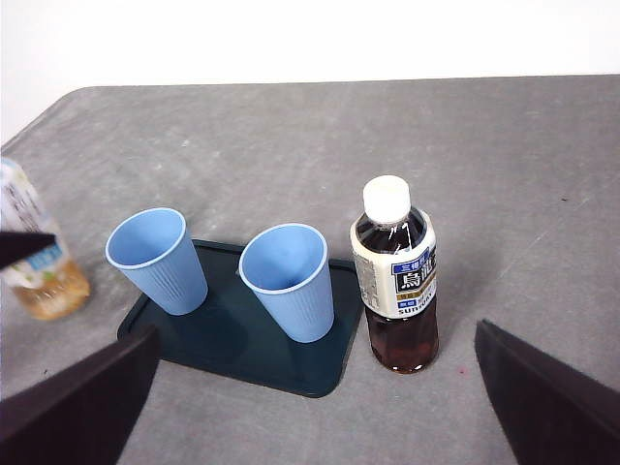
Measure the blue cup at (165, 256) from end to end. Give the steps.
Physical span ≈ 11.9 cm
Edges: (125, 220), (206, 292)
Apparent span = √((206 - 125)² + (292 - 220)²) = 108 px
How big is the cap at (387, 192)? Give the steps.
Physical span ≈ 3.3 cm
Edges: (387, 175), (387, 223)
Apparent span = 223 - 175 = 48 px
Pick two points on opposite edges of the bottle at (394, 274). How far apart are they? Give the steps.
Physical span ≈ 5.9 cm
Edges: (358, 282), (435, 266)
Apparent span = √((435 - 358)² + (282 - 266)²) = 79 px
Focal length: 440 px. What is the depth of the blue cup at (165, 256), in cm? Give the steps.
Depth = focal length × physical span / apparent span = 440 × 11.9 / 108 = 48.5 cm
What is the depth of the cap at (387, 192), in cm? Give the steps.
Depth = focal length × physical span / apparent span = 440 × 3.3 / 48 = 30.2 cm
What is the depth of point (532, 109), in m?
0.65
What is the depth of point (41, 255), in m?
0.45
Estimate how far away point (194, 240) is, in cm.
58.9
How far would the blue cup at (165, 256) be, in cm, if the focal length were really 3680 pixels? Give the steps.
Depth = focal length × physical span / apparent span = 3680 × 11.9 / 108 = 405.5 cm
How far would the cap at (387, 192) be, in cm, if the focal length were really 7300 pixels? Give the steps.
Depth = focal length × physical span / apparent span = 7300 × 3.3 / 48 = 501.9 cm
